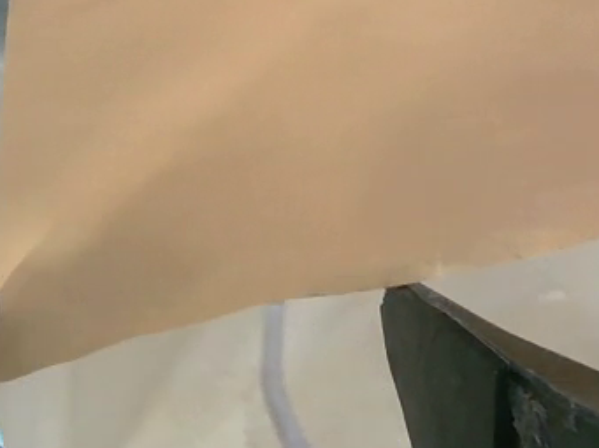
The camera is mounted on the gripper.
closer one (the point at [273, 178], the tan paper bag near [343, 69])	point at [273, 178]
the point at [132, 116] z-depth (mm)	192
the point at [232, 58]/the point at [274, 158] closer to camera	point at [274, 158]
the point at [141, 243] depth (from camera) (mm)	161
distance the tan paper bag near [343, 69] to the point at [136, 253] (mm)	83
camera-to-point at [57, 92] distance (mm)	204
